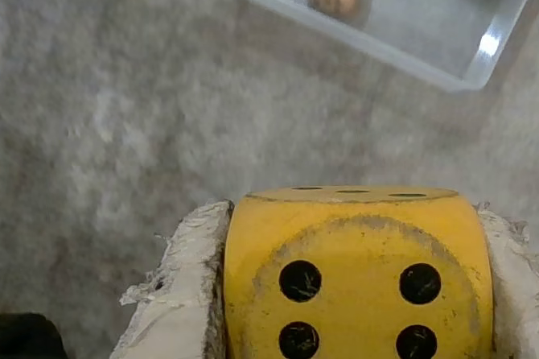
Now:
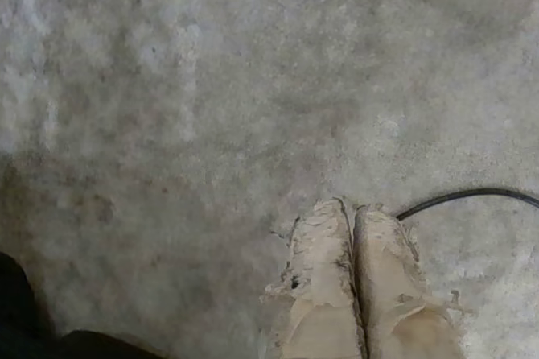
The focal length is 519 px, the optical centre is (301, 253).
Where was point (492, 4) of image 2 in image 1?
[458, 118]
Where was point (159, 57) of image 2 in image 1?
[196, 158]
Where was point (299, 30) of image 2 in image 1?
[308, 138]
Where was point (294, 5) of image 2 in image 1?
[304, 120]
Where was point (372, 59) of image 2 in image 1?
[365, 160]
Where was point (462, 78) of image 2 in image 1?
[438, 174]
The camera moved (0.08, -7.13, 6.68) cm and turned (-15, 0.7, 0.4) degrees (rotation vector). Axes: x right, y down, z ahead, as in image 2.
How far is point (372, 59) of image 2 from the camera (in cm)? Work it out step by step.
Match in image 1: (365, 160)
Lens distortion: small
Without the rotation = (365, 160) rotated by (15, -0.7, -0.4) degrees = (363, 9)
Disparity in y = 9 - 59 = -50 px
Pixels from centre = 9 - 253 = -244 px
Depth = (focal length * move down - pixels from centre * move ahead) / disparity = (519 * (-7.13) - (-244) * 6.68) / (-50) = (-3700.47 - (-1629.92)) / (-50) = -2070.55 / (-50) = 41.4 cm
